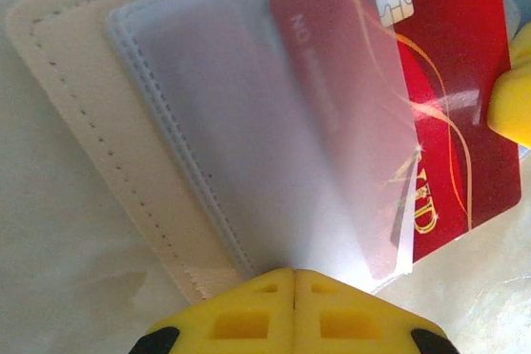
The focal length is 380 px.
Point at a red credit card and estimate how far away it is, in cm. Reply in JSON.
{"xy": [434, 1], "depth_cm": 8.4}
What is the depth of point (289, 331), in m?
0.064
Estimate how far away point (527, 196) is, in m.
0.156
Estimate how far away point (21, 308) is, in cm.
7.3
